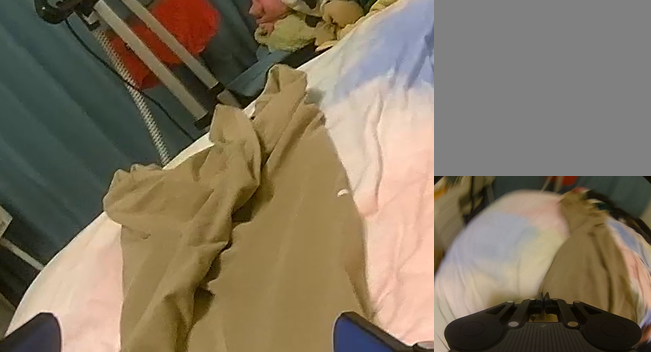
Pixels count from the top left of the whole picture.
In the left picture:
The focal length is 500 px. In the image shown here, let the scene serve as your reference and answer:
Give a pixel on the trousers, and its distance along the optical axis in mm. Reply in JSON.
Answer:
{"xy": [224, 269], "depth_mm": 424}

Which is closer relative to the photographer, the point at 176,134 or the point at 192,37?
the point at 192,37

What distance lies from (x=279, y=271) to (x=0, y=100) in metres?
1.70

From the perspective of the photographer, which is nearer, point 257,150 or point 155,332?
point 155,332

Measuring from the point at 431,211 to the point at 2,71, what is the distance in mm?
1749

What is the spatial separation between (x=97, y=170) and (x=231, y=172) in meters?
1.48

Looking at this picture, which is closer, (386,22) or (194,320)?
(194,320)

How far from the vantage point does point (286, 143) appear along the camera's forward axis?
0.49 m

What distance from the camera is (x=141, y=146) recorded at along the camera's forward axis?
6.079ft

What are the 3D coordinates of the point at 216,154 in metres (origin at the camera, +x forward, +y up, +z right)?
(0.539, 0.024, -0.001)

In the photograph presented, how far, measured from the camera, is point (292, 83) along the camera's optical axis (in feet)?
1.76

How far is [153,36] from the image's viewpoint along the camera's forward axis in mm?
1321

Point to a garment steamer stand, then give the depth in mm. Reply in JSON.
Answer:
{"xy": [127, 43], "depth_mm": 1164}

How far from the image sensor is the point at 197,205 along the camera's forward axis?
0.52 m

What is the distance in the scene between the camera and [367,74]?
0.51 metres

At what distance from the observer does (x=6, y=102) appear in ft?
5.86

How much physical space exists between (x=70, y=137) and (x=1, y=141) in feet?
0.97

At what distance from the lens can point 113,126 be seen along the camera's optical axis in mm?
1822

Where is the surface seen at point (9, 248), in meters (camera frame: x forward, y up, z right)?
(1.890, -0.286, -0.839)
